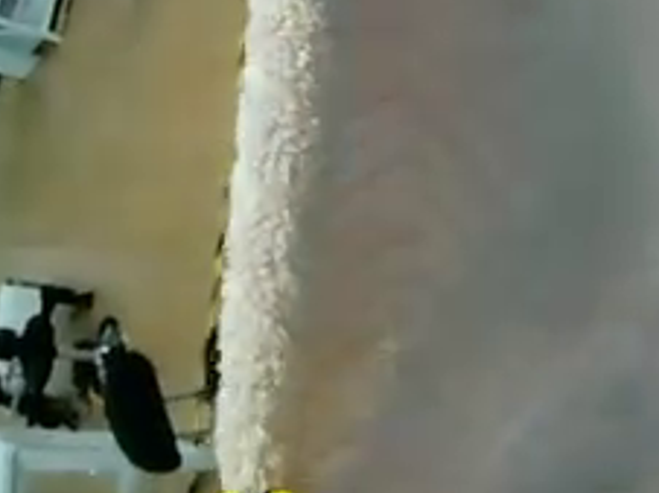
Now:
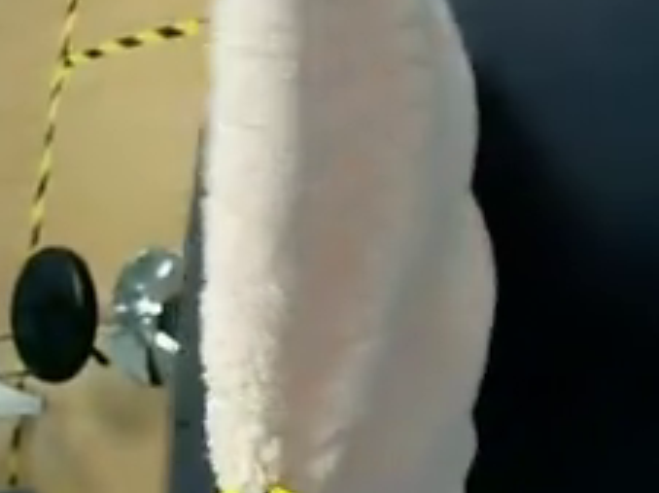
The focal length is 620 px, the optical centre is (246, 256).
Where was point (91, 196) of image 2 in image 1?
hidden
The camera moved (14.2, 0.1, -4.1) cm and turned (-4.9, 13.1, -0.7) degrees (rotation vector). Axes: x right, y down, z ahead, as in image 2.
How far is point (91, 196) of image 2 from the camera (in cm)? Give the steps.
In image 1: hidden, so can't triangulate
Estimated depth ≈ 177.1 cm
